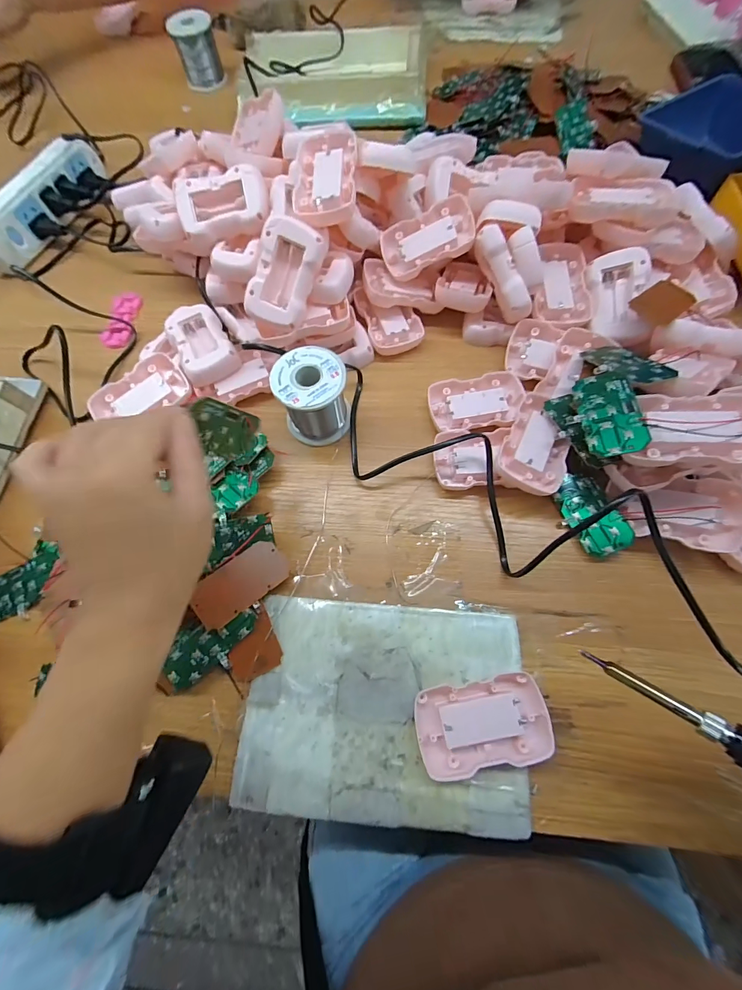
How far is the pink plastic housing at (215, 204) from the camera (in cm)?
36.0
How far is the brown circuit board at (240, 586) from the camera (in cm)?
29.7
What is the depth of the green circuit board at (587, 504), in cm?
31.5
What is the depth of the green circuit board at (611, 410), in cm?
28.0
